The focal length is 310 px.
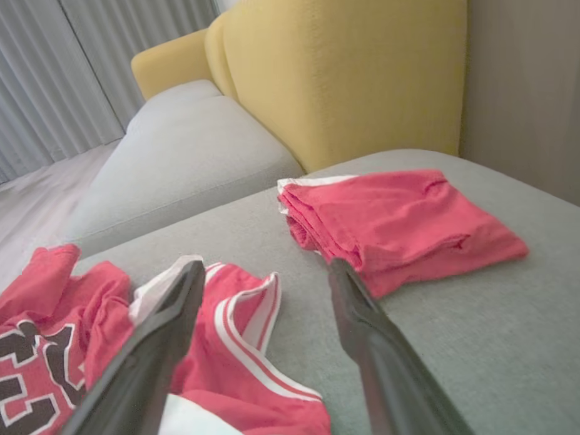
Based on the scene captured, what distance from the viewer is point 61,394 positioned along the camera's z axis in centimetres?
17.6

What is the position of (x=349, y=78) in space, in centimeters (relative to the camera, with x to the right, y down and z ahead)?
(9.9, -23.4, 55.0)

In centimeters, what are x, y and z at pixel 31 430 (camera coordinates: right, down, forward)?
(-15.7, 12.9, 15.9)

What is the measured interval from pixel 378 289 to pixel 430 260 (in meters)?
0.047

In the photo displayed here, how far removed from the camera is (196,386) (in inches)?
6.94

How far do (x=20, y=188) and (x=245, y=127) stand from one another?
3092 millimetres

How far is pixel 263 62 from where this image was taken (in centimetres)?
79.9

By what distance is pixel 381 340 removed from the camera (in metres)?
0.075

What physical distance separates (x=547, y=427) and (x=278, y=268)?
0.212m

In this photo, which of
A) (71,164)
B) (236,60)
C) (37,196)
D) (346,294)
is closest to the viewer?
(346,294)

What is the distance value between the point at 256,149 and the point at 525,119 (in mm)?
501

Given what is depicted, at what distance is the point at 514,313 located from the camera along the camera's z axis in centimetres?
21.5

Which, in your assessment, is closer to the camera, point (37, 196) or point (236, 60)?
point (236, 60)

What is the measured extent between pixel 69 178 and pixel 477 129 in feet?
9.592

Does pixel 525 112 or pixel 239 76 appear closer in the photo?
pixel 525 112

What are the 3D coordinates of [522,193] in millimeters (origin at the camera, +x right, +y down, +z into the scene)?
(239, -24, 336)

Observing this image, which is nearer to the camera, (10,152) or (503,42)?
(503,42)

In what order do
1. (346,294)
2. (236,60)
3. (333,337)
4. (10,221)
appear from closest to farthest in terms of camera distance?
(346,294), (333,337), (236,60), (10,221)

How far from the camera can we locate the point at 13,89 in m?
2.964

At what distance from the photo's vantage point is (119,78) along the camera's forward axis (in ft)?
10.693

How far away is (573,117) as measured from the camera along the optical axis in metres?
0.487

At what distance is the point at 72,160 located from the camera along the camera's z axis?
3151 millimetres

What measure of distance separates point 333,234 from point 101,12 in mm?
3892
